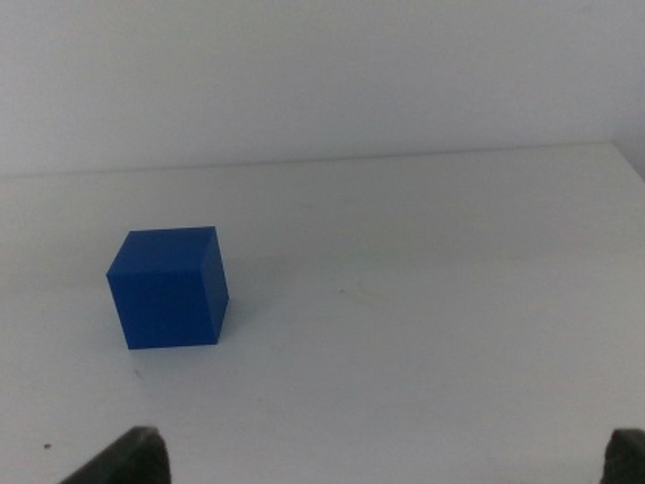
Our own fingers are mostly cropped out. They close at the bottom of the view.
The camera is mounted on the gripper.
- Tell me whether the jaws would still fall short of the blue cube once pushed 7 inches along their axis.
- Yes.
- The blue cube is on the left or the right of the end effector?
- Left.
